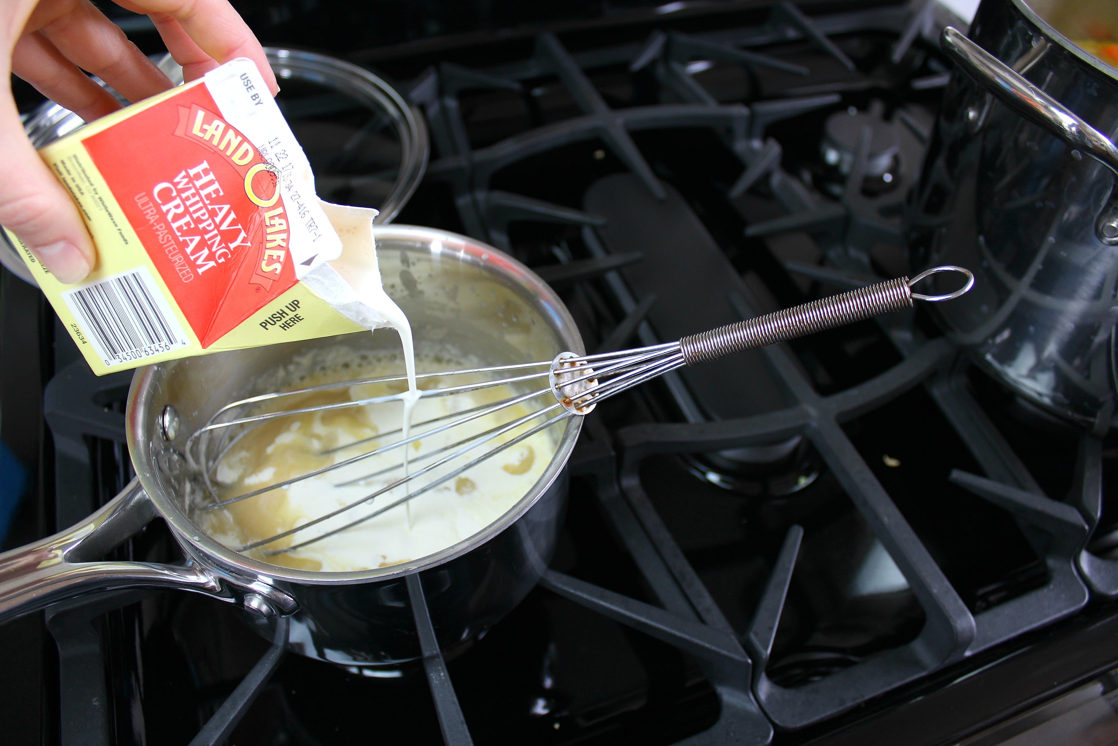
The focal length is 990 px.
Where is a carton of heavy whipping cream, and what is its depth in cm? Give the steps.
Position in the image: (197, 227)
Edges: (140, 103), (250, 345)
Size in pixels = sqrt((250 - 140)**2 + (345 - 103)**2) = 266 px
Actual size ~ 7.6 cm
Distance = focal length * actual size / size in pixels = 990 * 7.6 / 266 = 28.3 cm
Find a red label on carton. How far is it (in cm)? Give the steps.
Position in the image: (199, 208)
Edges: (148, 110), (253, 311)
Size in pixels = sqrt((253 - 148)**2 + (311 - 110)**2) = 227 px
Actual size ~ 6.5 cm
Distance = focal length * actual size / size in pixels = 990 * 6.5 / 227 = 28.3 cm
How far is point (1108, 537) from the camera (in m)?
0.38
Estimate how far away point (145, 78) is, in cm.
35.5
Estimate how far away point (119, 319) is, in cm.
28.7
